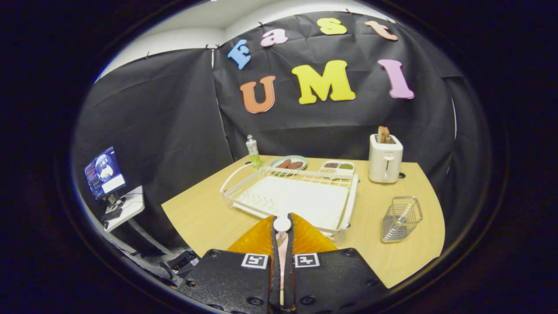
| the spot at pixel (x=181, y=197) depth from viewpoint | 21.4 inches. |
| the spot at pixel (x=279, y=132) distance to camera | 37.8 inches. |
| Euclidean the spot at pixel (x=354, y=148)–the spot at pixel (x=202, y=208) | 33.6 inches. |
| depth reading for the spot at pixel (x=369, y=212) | 13.0 inches. |
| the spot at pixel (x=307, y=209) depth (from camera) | 15.9 inches. |
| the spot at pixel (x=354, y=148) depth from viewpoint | 29.8 inches. |
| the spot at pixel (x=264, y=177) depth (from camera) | 25.6 inches. |
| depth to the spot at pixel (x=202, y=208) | 18.1 inches. |
